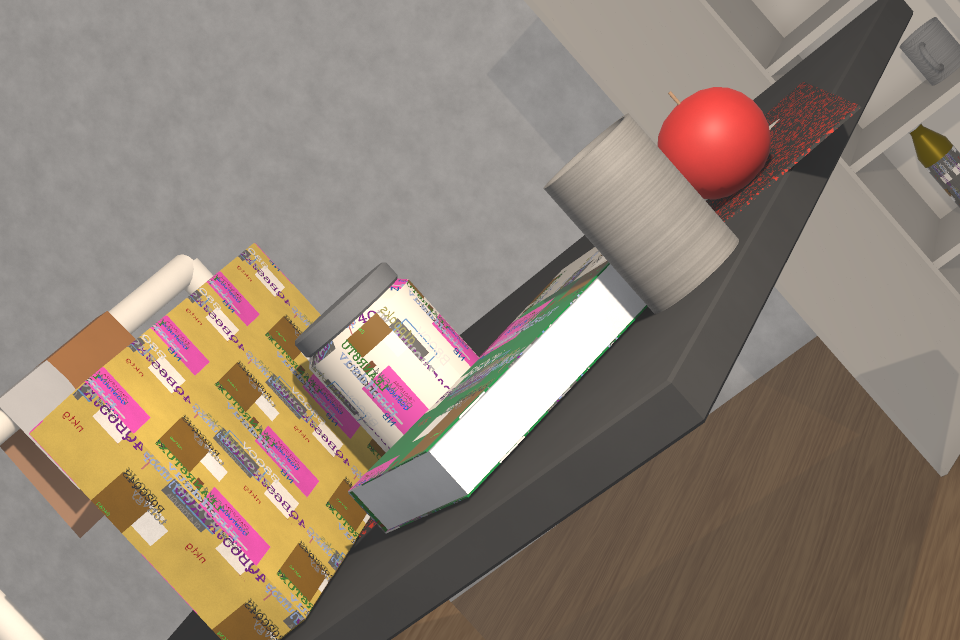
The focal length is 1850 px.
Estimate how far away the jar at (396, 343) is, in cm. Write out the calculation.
Real size ≈ 8.7 cm
Edge pixels: (336, 398), (434, 309)
Size in the image = √((434 - 336)² + (398 - 309)²) = 132 px
Distance from the camera = focal length × real size / size in the image = 1850 × 8.7 / 132 = 121.9 cm
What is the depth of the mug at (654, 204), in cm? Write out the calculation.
Real size ≈ 6.4 cm
Edge pixels: (600, 252), (685, 178)
Size in the image = √((685 - 600)² + (252 - 178)²) = 113 px
Distance from the camera = focal length × real size / size in the image = 1850 × 6.4 / 113 = 104.8 cm
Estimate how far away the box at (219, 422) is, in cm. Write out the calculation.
Real size ≈ 18.8 cm
Edge pixels: (140, 336), (343, 558)
Size in the image = √((343 - 140)² + (558 - 336)²) = 301 px
Distance from the camera = focal length × real size / size in the image = 1850 × 18.8 / 301 = 115.5 cm
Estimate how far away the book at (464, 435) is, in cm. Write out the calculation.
Real size ≈ 21.0 cm
Edge pixels: (377, 524), (621, 277)
Size in the image = √((621 - 377)² + (524 - 277)²) = 347 px
Distance from the camera = focal length × real size / size in the image = 1850 × 21.0 / 347 = 112.0 cm
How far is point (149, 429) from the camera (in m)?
1.09
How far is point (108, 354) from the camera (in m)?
1.40
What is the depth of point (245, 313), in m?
1.28
